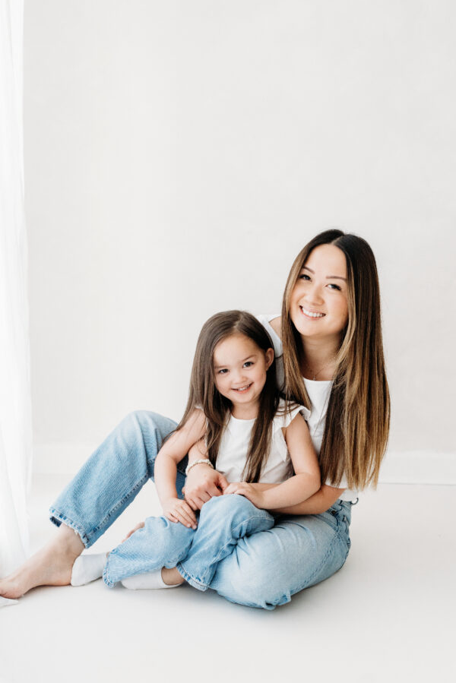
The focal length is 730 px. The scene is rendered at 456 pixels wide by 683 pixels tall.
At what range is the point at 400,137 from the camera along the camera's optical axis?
2341mm

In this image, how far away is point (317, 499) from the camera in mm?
1423

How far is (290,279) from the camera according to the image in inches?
57.6

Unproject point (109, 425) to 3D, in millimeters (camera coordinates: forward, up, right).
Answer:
(2485, -284, -402)

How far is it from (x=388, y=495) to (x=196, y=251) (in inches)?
38.6

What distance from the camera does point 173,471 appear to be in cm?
145

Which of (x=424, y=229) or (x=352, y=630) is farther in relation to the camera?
(x=424, y=229)

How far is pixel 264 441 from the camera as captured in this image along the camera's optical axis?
56.2 inches

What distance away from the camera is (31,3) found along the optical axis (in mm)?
2400

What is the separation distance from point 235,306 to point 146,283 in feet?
1.00

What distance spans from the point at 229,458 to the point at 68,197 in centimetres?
131

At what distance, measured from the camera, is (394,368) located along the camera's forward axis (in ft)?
7.86

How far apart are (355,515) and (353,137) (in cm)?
118

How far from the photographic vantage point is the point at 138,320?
2448 millimetres

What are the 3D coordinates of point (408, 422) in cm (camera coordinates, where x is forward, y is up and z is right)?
(241, -27, 59)

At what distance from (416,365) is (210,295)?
71cm

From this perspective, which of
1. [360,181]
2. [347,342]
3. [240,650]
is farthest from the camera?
[360,181]

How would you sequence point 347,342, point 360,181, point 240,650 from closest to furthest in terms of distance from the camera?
point 240,650, point 347,342, point 360,181

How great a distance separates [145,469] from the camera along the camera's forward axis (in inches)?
58.5

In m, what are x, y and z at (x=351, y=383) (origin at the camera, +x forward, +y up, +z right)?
(1.41, -0.08, 0.24)

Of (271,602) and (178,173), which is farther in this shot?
(178,173)

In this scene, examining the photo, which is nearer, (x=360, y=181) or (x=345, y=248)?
(x=345, y=248)

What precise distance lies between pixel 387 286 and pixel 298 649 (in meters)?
1.44
